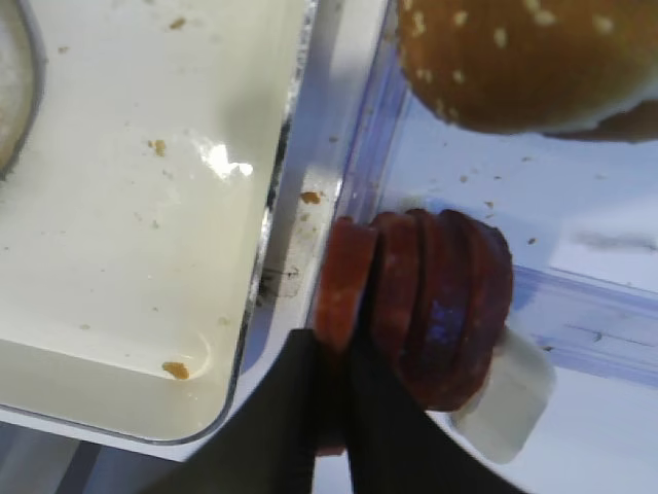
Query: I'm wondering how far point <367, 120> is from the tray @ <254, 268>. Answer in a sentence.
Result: The real-world distance between the tray @ <254, 268> and point <367, 120> is approximately 60mm.
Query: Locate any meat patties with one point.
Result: <412, 310>
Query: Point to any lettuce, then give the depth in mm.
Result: No lettuce in view, so I can't say.
